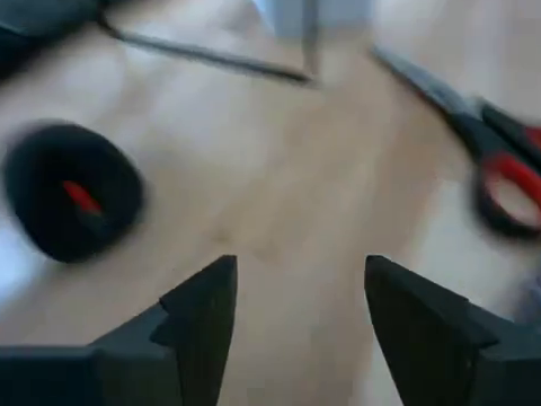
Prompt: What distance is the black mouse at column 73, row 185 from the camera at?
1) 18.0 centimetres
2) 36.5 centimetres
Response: 1) 18.0 centimetres

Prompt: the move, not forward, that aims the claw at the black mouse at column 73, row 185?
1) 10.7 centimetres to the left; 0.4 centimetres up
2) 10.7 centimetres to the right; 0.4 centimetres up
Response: 1) 10.7 centimetres to the left; 0.4 centimetres up

